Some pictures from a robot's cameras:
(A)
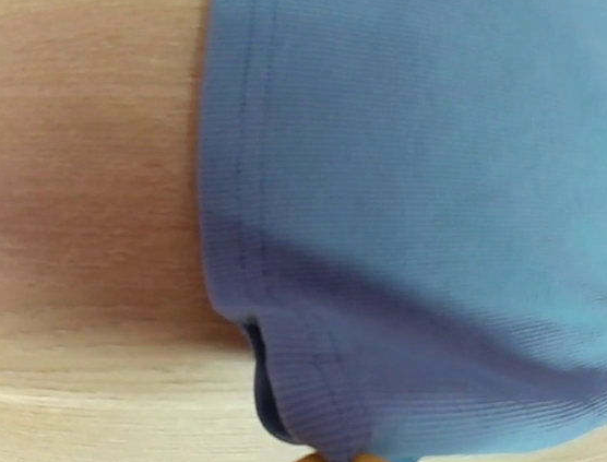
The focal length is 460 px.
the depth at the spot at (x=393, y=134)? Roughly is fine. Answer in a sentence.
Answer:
It's about 129 mm away.
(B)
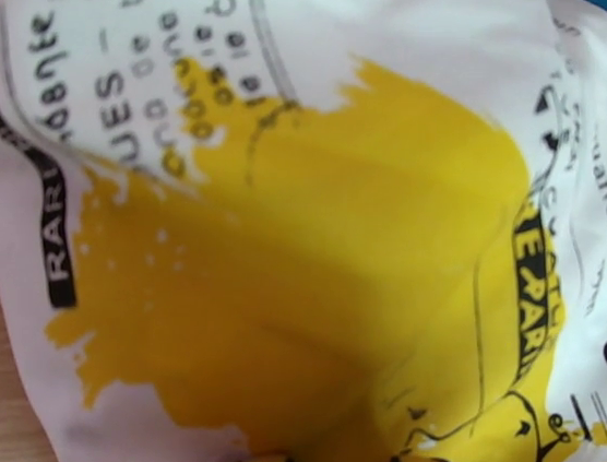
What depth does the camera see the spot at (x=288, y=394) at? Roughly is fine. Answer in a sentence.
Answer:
The camera is 88 mm from the spot at (x=288, y=394).
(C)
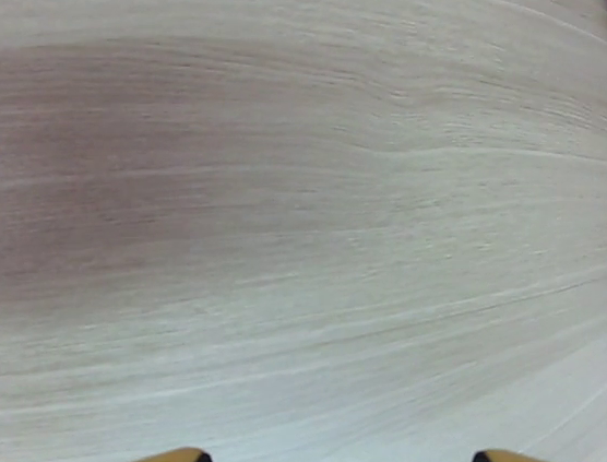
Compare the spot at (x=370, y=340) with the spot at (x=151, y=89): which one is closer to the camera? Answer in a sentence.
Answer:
It's the spot at (x=151, y=89).
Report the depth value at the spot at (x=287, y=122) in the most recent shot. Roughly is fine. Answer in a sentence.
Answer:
It's roughly 203 mm from the lens.
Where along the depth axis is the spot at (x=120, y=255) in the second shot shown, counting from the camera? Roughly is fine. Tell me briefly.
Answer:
Approximately 75 mm.
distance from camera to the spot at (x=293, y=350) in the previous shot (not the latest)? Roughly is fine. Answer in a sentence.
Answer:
The camera is 85 mm from the spot at (x=293, y=350) in the previous shot (not the latest).
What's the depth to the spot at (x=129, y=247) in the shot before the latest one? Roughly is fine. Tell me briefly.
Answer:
75 mm or so.
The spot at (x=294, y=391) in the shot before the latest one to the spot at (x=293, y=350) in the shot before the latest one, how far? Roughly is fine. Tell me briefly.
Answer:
Somewhere around 10 mm.
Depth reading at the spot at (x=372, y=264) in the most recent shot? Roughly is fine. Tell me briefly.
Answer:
213 mm from the camera.
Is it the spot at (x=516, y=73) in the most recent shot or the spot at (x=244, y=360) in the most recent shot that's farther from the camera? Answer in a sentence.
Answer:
The spot at (x=516, y=73) in the most recent shot is the more distant one.
